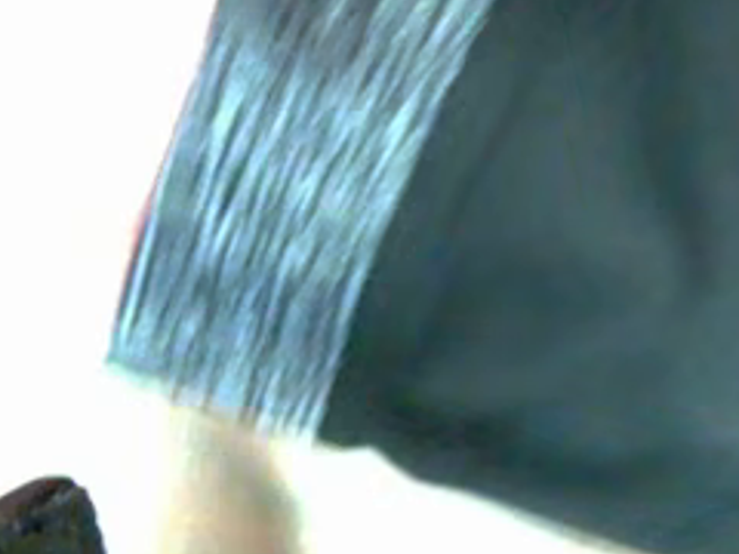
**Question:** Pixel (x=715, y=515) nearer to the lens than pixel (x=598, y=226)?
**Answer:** No

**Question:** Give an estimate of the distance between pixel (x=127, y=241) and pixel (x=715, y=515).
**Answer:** Approximately 13.1 cm

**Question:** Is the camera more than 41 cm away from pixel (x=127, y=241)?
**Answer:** No

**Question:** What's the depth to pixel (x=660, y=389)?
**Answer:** Approximately 19.4 cm

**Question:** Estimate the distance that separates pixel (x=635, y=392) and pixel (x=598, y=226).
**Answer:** Approximately 3.9 cm

